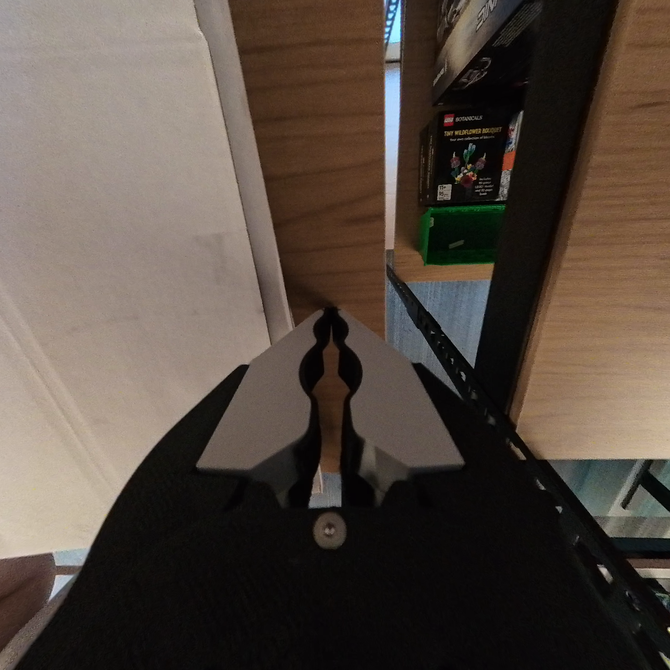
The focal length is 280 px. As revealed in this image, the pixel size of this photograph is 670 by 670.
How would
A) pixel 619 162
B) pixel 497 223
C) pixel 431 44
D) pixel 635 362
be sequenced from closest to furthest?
1. pixel 619 162
2. pixel 635 362
3. pixel 431 44
4. pixel 497 223

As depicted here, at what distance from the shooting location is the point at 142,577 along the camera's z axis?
1.76 inches

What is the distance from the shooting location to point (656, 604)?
10.8 cm

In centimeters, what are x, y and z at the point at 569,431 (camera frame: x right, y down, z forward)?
(15.1, 6.2, 18.1)

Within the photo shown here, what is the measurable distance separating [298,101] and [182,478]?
0.14m

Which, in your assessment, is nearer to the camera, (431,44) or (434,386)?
(434,386)

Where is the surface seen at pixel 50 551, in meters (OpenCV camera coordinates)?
(-0.175, 0.133, 0.173)

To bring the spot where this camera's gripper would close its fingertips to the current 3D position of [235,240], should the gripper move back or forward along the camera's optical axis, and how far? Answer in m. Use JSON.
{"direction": "back", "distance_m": 0.033}

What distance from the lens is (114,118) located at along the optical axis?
0.323 ft

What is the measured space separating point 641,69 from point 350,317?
5.82 inches

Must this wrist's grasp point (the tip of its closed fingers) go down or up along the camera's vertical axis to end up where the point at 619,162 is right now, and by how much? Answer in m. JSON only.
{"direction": "up", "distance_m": 0.062}

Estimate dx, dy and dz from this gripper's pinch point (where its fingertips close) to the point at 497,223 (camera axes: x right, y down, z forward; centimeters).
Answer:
(34.8, -22.5, 44.7)

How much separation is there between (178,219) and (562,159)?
178mm

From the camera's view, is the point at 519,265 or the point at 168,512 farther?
the point at 519,265

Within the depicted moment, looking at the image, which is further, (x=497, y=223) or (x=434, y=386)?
(x=497, y=223)

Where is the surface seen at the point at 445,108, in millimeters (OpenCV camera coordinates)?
(206, -423, 523)

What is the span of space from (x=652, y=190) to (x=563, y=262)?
4.2 centimetres

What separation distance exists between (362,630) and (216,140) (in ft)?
0.46

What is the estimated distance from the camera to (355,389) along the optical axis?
10.3 cm

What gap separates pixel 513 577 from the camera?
0.04 meters

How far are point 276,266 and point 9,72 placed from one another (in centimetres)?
10.2

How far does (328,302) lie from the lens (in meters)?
0.15

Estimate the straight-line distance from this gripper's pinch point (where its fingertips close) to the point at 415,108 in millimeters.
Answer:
581

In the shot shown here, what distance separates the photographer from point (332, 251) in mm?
141

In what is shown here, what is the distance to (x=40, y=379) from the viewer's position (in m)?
0.13

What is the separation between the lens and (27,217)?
107 mm

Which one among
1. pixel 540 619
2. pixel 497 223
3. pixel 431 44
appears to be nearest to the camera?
pixel 540 619
